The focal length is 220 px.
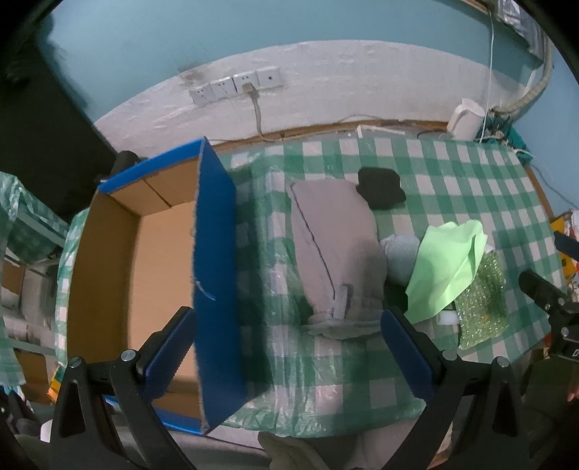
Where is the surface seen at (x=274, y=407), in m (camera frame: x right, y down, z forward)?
(-0.015, 0.176, 0.194)

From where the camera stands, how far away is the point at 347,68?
0.551m

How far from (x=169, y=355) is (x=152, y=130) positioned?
37.80 inches

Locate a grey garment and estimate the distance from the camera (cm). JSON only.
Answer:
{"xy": [337, 246], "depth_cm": 25.6}

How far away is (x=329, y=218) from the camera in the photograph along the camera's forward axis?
269 millimetres

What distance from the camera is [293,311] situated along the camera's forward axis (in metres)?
0.233

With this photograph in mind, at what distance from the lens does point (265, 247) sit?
26.6 cm

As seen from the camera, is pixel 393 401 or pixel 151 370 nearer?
pixel 151 370

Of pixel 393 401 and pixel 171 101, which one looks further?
pixel 171 101

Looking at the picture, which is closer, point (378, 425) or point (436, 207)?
point (378, 425)

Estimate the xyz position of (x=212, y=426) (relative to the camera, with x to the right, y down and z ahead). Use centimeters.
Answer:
(-5.8, 14.0, 12.2)

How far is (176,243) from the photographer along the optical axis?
0.304m

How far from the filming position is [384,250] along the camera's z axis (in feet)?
0.833

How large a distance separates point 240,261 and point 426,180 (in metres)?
0.292

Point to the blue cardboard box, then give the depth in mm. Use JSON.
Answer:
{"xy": [214, 253], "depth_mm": 206}

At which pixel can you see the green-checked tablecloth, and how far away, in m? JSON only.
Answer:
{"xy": [452, 163], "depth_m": 0.277}

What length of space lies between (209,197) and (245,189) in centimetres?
10.7

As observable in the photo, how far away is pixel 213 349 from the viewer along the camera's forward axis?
16.2cm

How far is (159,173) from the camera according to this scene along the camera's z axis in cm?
26.2

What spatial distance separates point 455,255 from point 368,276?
0.356 feet
